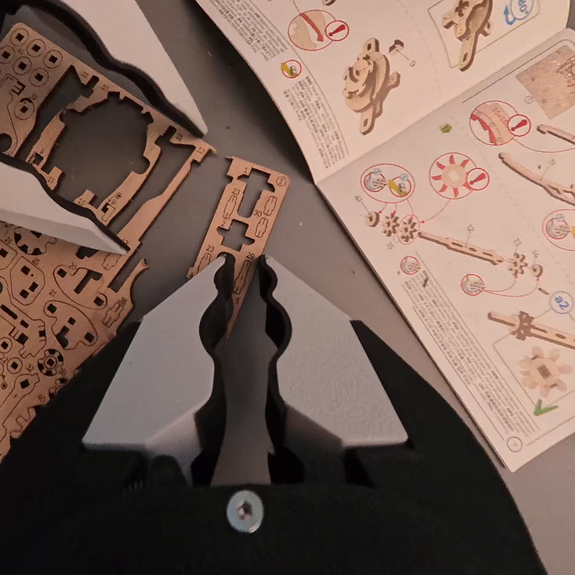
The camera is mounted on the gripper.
[request] I'm trying to figure out if the spot at pixel [286, 406] or the spot at pixel [507, 105] is closer to the camera. Which?
(1) the spot at pixel [507, 105]
(2) the spot at pixel [286, 406]
[reply] 2
[request] I'm trying to figure out if the spot at pixel [168, 539] or the spot at pixel [493, 133] is closer to the camera. Which?
(1) the spot at pixel [493, 133]
(2) the spot at pixel [168, 539]
[reply] 2
[request] Depth estimate for the small broken-off plywood strip at [247, 212], please.
(1) 0.049 meters
(2) 0.281 meters
(3) 0.157 meters
(4) 0.088 meters
[reply] 3
[request] Tell me the distance from the viewpoint to the spot at pixel [546, 186].
(1) 0.164 meters
(2) 0.249 meters
[reply] 1
[request] How far away does the spot at pixel [9, 41] sit from the point where this was shot?
(1) 0.156 meters
(2) 0.309 meters
[reply] 1
